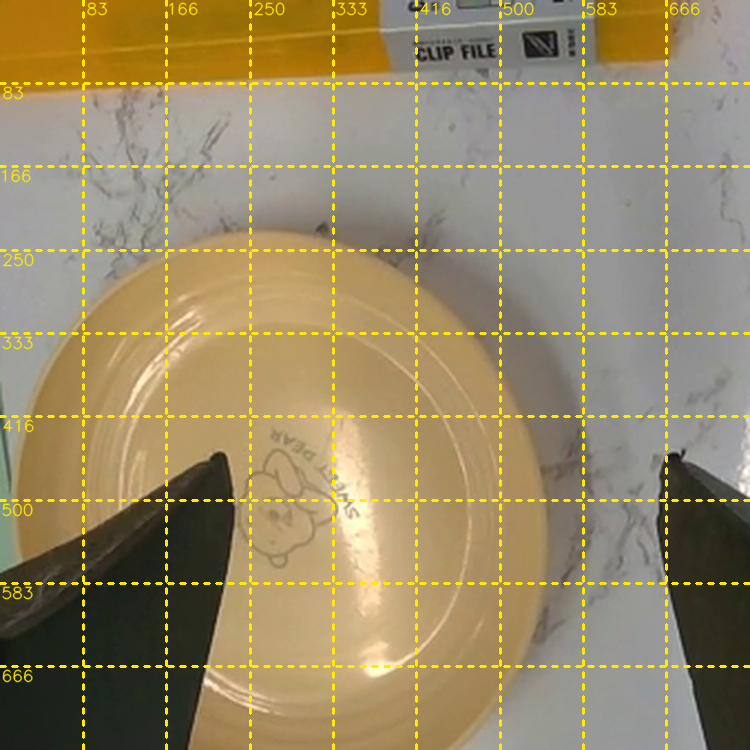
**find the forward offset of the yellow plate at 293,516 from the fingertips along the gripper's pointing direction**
About 3.2 in.

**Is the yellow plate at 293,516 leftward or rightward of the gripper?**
Left.

